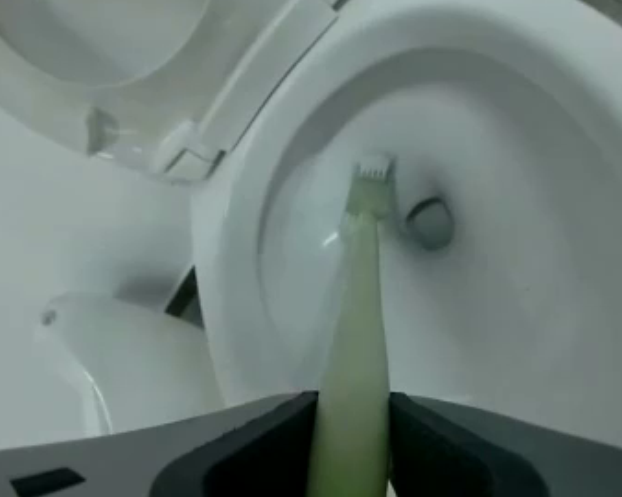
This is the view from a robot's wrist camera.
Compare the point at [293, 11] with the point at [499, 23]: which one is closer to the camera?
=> point at [499, 23]
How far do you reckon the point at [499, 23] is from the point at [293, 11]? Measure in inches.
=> 6.4
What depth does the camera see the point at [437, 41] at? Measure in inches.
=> 6.5
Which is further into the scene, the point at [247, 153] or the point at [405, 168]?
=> point at [405, 168]
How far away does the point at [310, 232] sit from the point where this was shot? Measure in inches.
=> 12.8
